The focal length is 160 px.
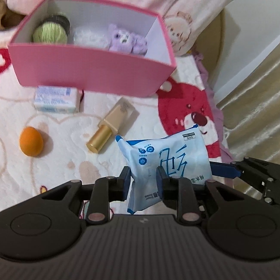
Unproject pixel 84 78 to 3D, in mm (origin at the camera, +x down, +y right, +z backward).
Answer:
(-108, -99, -258)

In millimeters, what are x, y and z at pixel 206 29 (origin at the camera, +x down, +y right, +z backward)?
(-439, 265, -495)

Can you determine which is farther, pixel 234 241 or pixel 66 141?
pixel 66 141

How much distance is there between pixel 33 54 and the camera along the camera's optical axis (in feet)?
0.58

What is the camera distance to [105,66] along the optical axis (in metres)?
0.24

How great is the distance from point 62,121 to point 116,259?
0.857 ft

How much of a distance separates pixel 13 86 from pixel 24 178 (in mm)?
184

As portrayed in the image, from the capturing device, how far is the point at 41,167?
0.710 feet

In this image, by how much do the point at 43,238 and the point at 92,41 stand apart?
0.38m

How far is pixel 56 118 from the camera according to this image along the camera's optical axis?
255 mm

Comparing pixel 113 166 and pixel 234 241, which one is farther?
pixel 113 166

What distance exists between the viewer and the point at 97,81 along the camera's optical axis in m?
0.27

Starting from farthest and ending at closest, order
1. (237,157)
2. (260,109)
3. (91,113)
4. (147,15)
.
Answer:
(237,157)
(260,109)
(147,15)
(91,113)

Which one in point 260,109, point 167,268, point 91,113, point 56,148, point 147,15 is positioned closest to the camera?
point 167,268

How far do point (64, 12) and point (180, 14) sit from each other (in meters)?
0.30

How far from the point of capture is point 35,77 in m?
0.23

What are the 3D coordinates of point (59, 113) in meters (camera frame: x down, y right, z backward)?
(-0.047, -0.144, -0.260)

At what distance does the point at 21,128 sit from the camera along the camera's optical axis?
0.22 metres

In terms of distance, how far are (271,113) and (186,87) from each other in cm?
42.2

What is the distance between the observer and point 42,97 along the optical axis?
23.8 cm

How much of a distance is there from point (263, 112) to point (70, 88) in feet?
2.30

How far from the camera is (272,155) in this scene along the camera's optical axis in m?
0.49

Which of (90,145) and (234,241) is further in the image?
(90,145)
